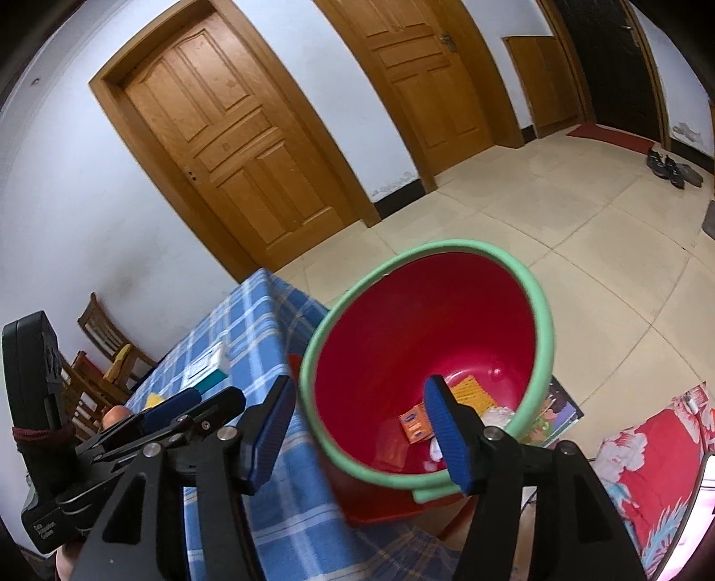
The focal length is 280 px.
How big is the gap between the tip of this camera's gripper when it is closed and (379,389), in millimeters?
266

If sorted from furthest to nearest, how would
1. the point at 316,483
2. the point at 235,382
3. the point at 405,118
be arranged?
the point at 405,118 → the point at 235,382 → the point at 316,483

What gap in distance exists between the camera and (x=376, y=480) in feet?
0.59

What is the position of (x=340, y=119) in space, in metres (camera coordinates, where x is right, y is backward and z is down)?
(-0.099, -1.238, -1.044)

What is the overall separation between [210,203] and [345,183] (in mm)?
895

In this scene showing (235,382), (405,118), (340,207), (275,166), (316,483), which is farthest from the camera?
(340,207)

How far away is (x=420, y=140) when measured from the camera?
5.234 ft

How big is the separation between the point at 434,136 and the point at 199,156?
5.190 feet

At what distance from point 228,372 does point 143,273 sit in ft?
5.52

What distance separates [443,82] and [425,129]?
0.42 meters

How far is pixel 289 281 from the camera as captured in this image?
1.71 metres

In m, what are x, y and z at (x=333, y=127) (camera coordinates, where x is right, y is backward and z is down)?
(-0.138, -1.256, -1.001)

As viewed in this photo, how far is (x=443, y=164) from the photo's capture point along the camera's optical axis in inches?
68.29

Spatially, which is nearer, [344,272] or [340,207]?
[344,272]

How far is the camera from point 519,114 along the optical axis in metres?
1.38

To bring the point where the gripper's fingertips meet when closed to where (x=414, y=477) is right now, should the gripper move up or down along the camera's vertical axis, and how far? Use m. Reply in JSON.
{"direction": "down", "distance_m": 0.083}

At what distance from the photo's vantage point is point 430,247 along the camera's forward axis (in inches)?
11.09

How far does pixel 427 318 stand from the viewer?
365 millimetres

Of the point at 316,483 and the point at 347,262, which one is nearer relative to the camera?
the point at 316,483

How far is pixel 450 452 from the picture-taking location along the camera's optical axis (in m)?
0.08

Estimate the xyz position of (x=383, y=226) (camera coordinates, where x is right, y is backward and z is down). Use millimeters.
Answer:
(149, -1587, -501)

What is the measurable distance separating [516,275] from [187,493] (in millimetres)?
380

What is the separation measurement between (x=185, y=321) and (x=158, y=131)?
1339mm

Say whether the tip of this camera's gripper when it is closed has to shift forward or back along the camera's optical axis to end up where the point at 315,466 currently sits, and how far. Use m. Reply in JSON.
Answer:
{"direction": "forward", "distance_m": 0.044}

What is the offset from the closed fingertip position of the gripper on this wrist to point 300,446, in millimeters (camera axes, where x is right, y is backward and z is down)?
(-45, -58, 67)

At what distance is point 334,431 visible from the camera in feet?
0.84

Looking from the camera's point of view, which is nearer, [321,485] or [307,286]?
[321,485]
